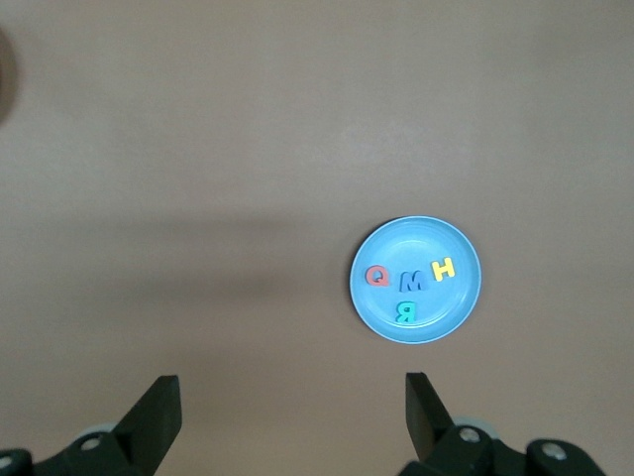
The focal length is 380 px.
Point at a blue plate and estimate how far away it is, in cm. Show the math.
Pixel: (414, 275)
Endpoints: (350, 280), (480, 280)
Size in the image = 480 - 350 = 130 px
Physical size ≈ 19.7 cm
Distance from the camera = focal length * physical size / size in the image = 380 * 19.7 / 130 = 57.6 cm
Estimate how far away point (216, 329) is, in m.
0.61
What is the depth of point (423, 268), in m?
0.59
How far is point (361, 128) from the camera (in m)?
0.56
